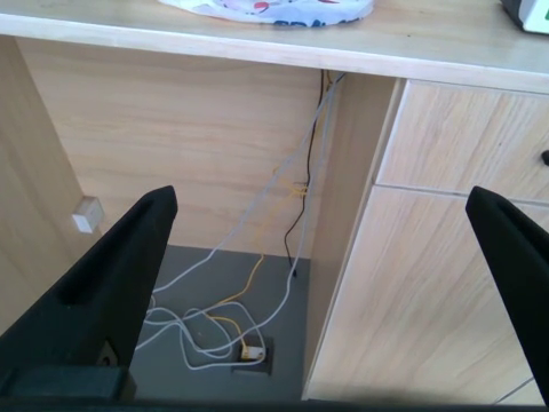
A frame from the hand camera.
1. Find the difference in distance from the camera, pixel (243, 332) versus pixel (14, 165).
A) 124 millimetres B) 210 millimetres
B
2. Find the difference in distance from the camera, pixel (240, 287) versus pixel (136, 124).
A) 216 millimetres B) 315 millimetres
A
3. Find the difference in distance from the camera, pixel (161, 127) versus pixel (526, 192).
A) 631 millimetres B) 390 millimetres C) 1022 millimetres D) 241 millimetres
A
